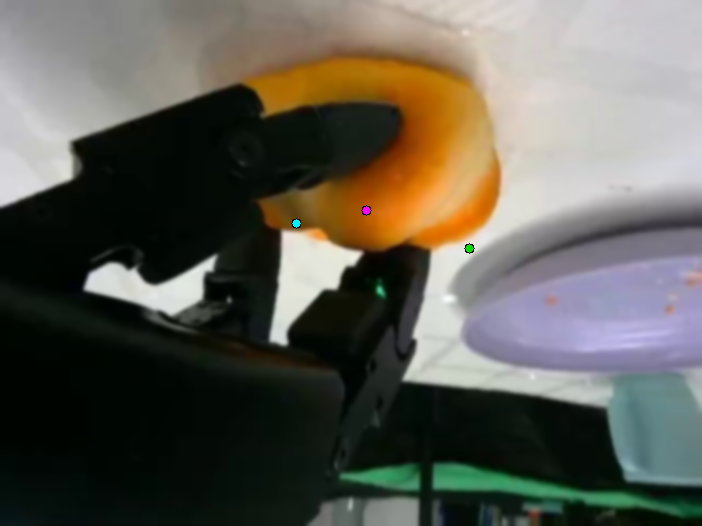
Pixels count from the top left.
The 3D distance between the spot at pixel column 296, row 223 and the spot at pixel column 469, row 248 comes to one hundred twenty-six millimetres.
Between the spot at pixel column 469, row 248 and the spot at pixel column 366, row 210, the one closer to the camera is the spot at pixel column 366, row 210.
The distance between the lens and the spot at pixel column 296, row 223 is one hundred thirty-four millimetres.
